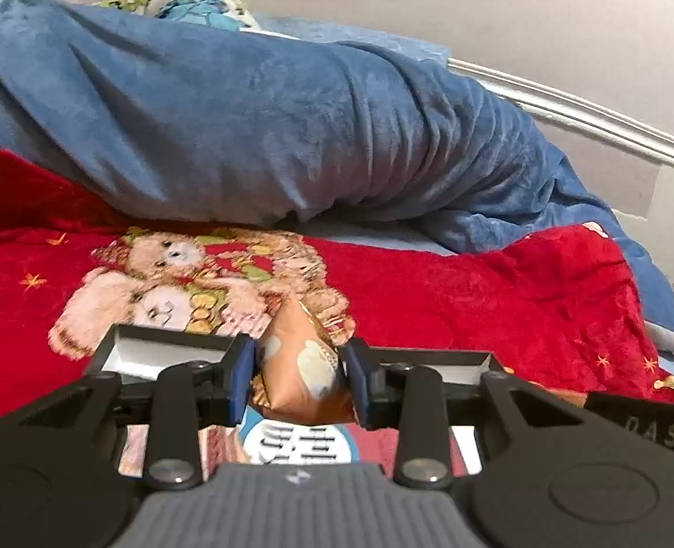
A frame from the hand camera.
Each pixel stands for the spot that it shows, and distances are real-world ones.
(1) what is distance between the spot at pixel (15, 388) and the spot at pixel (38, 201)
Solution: 285 mm
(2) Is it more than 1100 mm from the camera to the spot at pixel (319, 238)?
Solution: no
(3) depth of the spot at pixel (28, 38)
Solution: 386 mm
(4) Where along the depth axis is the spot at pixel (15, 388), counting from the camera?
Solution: 252 mm
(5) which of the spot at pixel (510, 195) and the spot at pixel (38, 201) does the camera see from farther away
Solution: the spot at pixel (510, 195)
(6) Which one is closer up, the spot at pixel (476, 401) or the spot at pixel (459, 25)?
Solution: the spot at pixel (476, 401)
